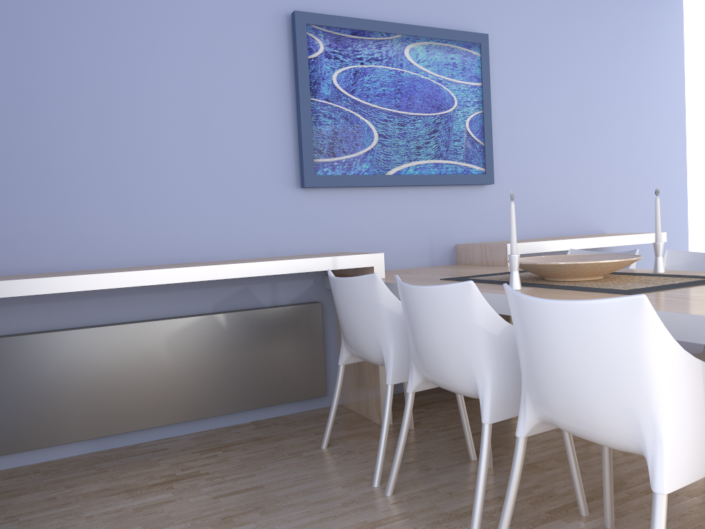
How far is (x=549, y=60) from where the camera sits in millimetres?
4003

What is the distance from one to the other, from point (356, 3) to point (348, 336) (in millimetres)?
1926

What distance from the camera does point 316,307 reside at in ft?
10.5

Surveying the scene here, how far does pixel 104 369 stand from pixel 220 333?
0.55 m

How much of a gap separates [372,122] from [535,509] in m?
2.12

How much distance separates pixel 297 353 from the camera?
317 centimetres

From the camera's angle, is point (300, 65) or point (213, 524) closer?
point (213, 524)

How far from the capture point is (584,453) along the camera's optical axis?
249 centimetres

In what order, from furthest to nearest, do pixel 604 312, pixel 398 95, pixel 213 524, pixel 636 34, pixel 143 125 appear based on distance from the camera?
pixel 636 34 → pixel 398 95 → pixel 143 125 → pixel 213 524 → pixel 604 312

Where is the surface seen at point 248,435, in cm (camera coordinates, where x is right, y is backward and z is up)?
(-50, -293, -82)

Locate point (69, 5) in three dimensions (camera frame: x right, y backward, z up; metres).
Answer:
(-1.26, -2.72, 1.16)

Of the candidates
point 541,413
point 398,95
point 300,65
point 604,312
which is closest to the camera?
point 604,312

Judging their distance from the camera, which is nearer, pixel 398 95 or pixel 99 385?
pixel 99 385

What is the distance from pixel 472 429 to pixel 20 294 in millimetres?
1999

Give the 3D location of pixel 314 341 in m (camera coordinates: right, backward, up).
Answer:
(-0.20, -3.21, -0.40)

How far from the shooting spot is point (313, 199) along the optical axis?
3278 millimetres

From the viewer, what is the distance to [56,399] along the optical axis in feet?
8.75

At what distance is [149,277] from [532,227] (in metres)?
2.52

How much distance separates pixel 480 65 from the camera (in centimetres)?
367

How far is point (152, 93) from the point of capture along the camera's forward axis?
2891 mm

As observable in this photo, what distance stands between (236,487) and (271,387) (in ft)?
2.66

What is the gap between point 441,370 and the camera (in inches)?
76.7

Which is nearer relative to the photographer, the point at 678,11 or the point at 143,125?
the point at 143,125
